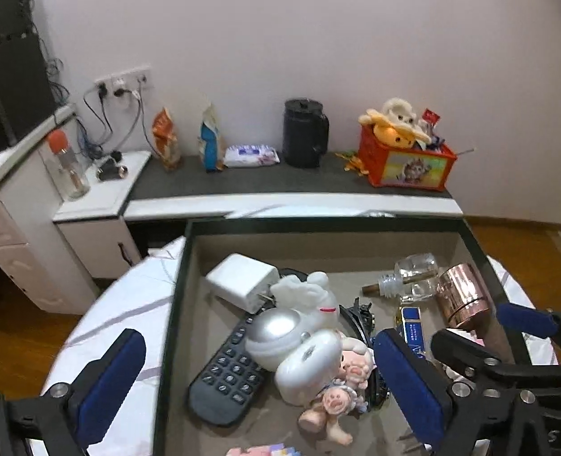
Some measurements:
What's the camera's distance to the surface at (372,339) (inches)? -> approximately 8.2in
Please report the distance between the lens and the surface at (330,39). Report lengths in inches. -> approximately 30.6in
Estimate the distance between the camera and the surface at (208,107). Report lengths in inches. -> approximately 33.0in
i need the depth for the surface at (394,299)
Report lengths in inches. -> approximately 9.5in
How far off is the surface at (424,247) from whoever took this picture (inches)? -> approximately 10.4in
